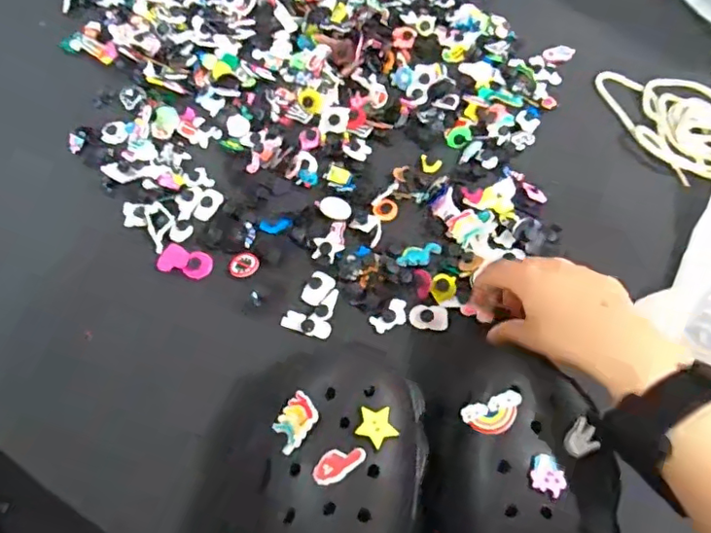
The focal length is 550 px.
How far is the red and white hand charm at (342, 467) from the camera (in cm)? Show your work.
Endpoints: (316, 484), (360, 447)
Physical size ≈ 3.4 cm
Apparent size = √((360 − 316)² + (484 − 447)²) = 57 px
Distance from the camera = focal length × physical size / apparent size = 550 × 3.4 / 57 = 32.8 cm
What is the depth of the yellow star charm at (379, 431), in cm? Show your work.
Endpoints: (353, 432), (399, 433)
Physical size ≈ 2.8 cm
Apparent size = √((399 − 353)² + (433 − 432)²) = 46 px
Distance from the camera = focal length × physical size / apparent size = 550 × 2.8 / 46 = 33.5 cm
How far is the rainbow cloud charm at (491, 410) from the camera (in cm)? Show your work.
Endpoints: (461, 420), (522, 398)
Physical size ≈ 4.1 cm
Apparent size = √((522 − 461)² + (420 − 398)²) = 65 px
Distance from the camera = focal length × physical size / apparent size = 550 × 4.1 / 65 = 34.7 cm
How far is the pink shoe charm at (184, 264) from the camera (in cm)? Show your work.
Endpoints: (158, 256), (212, 270)
Physical size ≈ 5.0 cm
Apparent size = √((212 − 158)² + (270 − 256)²) = 56 px
Distance from the camera = focal length × physical size / apparent size = 550 × 5.0 / 56 = 49.1 cm
